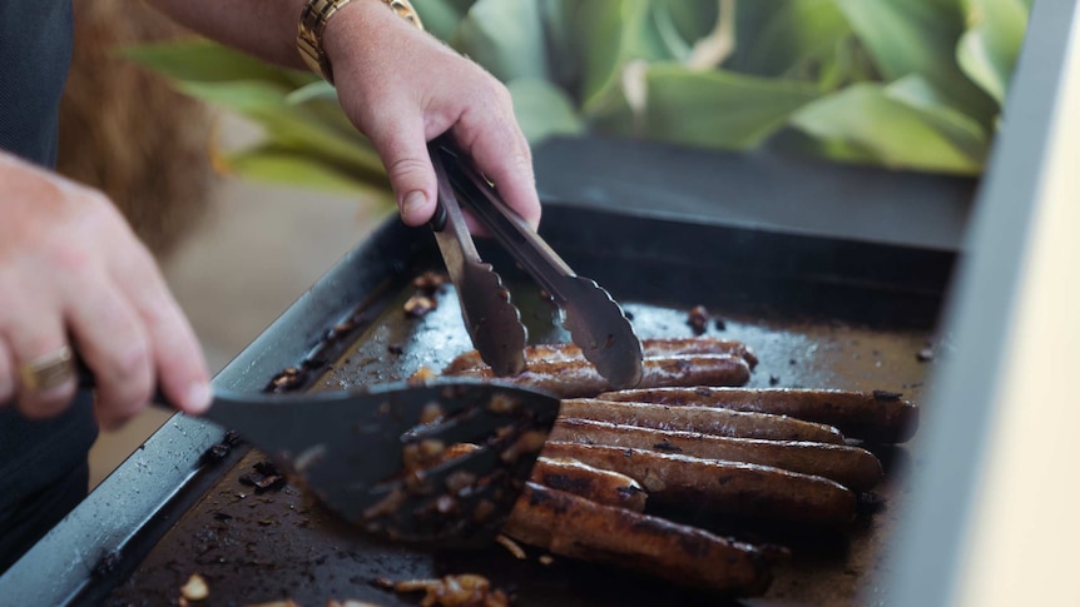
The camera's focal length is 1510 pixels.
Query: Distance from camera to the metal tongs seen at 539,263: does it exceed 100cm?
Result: No
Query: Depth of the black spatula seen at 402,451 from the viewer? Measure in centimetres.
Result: 61.3cm
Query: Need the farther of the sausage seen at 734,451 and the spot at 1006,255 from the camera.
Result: The sausage seen at 734,451
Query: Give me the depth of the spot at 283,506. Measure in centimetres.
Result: 69.3cm
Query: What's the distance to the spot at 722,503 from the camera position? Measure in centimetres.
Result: 67.5cm
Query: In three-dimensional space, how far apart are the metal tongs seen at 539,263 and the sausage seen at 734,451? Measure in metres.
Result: 0.128m
